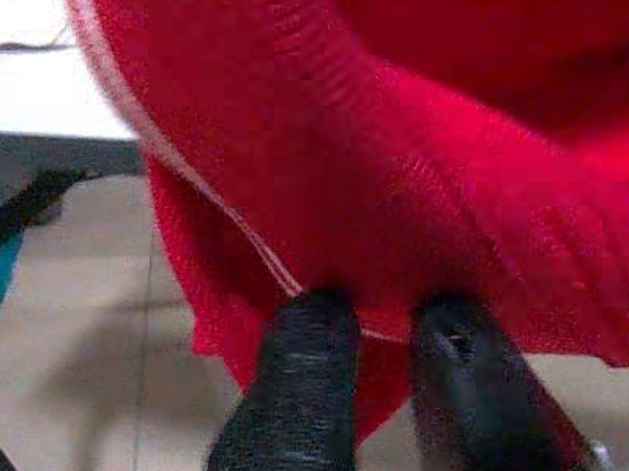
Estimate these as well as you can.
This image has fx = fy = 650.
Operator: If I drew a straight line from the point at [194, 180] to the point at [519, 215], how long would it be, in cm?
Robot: 4.1 centimeters
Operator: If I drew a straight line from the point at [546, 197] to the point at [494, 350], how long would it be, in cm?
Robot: 2.2 centimeters
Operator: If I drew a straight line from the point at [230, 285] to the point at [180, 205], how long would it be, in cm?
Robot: 1.9 centimeters
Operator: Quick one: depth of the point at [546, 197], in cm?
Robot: 8.2 centimeters
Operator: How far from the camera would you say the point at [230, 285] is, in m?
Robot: 0.112 meters
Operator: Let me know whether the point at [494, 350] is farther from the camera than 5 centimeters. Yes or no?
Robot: yes
